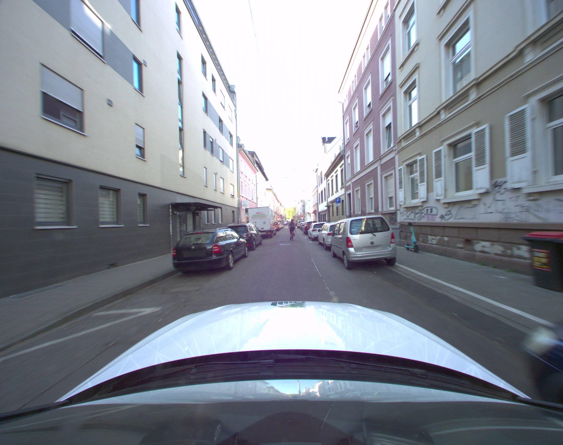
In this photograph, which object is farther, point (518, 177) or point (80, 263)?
point (80, 263)

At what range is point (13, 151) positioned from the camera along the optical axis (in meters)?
4.89

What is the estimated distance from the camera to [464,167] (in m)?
7.37

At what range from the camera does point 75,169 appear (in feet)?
20.4

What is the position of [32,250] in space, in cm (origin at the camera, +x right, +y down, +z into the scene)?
(-622, 71, 519)

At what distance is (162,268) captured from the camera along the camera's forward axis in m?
7.42

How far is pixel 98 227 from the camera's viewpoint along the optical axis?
22.9 feet

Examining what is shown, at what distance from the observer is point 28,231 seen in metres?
5.10

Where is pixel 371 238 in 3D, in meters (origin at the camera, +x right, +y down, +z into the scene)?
(2.68, 0.51, 6.55)

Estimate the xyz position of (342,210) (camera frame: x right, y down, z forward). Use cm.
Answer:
(619, -115, 2277)

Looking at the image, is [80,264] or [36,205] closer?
[36,205]

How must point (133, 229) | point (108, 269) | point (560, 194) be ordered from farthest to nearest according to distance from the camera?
1. point (133, 229)
2. point (108, 269)
3. point (560, 194)

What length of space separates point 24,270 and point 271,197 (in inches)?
2617

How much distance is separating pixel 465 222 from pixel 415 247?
7.57 feet

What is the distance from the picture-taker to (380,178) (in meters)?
12.8

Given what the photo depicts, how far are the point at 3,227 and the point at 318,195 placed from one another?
38862 millimetres

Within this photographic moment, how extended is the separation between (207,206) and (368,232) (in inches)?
449

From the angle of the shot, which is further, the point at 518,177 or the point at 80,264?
the point at 80,264

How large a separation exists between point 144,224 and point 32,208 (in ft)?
13.1

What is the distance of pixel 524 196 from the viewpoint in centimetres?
490

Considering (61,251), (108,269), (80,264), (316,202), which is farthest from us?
(316,202)

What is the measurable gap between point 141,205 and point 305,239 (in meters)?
12.2

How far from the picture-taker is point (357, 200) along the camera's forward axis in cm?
1774
